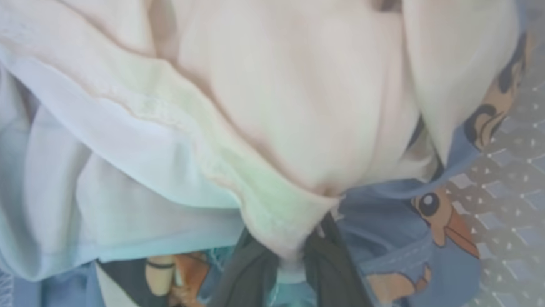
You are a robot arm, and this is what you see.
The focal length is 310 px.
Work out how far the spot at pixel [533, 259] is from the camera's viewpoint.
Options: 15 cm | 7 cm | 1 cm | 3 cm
15 cm

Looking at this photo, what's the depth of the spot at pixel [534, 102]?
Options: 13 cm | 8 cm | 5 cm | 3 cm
13 cm

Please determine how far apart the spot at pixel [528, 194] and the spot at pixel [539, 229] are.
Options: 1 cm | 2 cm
2 cm

